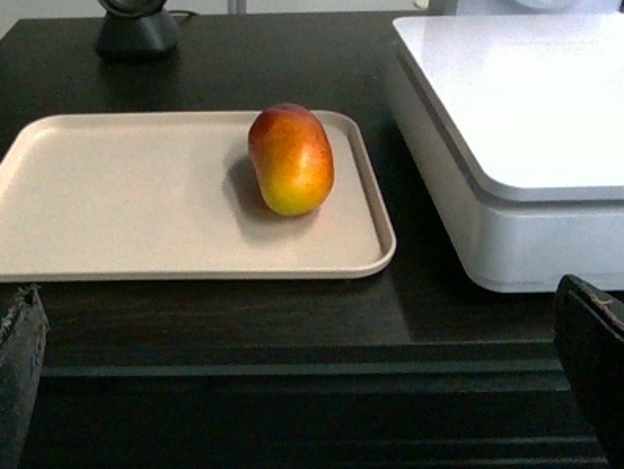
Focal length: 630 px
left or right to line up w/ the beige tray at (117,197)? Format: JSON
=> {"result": "left"}
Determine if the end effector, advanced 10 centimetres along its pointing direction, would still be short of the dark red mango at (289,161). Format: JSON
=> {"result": true}
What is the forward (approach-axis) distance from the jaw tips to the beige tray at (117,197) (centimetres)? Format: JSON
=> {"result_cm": 33.3}
